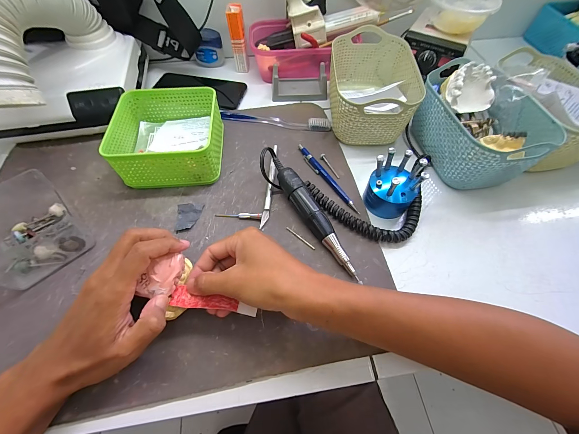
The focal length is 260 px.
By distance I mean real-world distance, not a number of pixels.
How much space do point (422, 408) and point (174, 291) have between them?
988mm

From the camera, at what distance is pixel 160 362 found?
9.75 inches

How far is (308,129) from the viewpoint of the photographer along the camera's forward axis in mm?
418

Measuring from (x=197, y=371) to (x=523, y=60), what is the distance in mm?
613

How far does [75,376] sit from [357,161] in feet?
1.288

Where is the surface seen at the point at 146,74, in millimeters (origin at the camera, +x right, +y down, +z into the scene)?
(-262, -261, 477)

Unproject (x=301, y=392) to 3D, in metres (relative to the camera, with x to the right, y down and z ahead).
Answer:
(0.011, 0.162, 0.240)

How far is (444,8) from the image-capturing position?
41.4 cm

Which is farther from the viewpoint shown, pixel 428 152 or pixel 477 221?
pixel 428 152

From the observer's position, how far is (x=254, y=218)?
328mm

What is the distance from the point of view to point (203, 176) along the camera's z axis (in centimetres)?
34.4

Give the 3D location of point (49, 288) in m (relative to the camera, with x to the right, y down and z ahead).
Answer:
(-0.258, 0.077, 0.282)

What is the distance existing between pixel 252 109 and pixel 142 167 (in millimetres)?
209

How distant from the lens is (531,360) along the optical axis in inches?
7.29

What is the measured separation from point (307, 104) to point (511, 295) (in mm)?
388

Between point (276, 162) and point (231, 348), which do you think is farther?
point (276, 162)

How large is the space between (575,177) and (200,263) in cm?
52.1

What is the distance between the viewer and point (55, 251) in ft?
0.946

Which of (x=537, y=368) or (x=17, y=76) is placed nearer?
(x=537, y=368)

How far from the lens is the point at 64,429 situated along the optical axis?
224mm

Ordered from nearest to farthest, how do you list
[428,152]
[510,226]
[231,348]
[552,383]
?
[552,383] < [231,348] < [510,226] < [428,152]

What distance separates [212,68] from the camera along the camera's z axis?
1.685 feet

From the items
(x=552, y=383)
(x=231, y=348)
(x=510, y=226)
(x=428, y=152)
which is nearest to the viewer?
(x=552, y=383)
